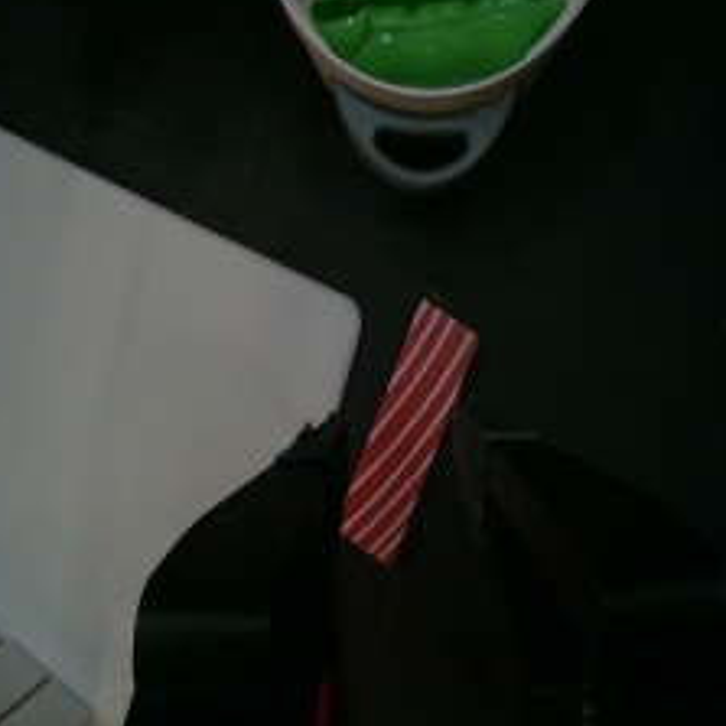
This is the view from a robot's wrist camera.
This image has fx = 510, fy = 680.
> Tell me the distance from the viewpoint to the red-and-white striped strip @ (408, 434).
20.0 cm.
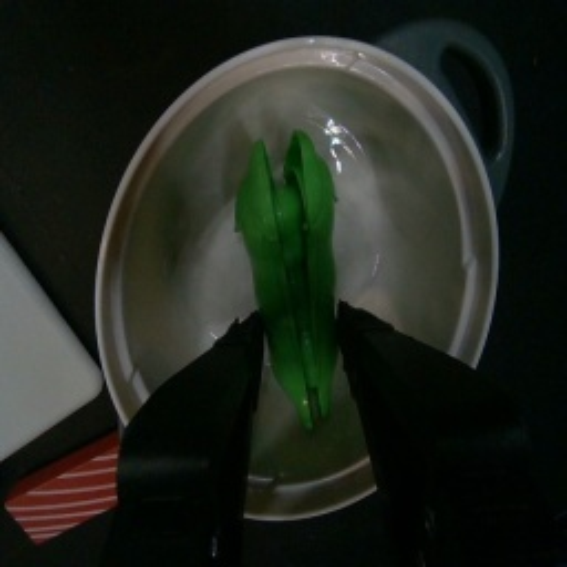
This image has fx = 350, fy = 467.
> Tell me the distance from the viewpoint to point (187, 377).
9.2 cm.
